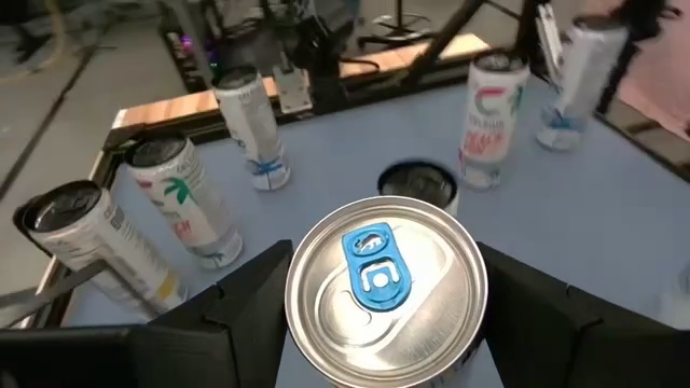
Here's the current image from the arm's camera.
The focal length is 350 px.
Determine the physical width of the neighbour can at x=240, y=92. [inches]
2.3 in
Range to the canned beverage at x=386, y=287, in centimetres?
9.0 cm
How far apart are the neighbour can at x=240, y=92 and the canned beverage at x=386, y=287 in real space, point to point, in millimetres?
345 mm
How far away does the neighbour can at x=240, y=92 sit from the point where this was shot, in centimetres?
38.0 cm
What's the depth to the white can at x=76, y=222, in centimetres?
26.0 cm
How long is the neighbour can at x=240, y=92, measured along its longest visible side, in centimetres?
16.0 cm
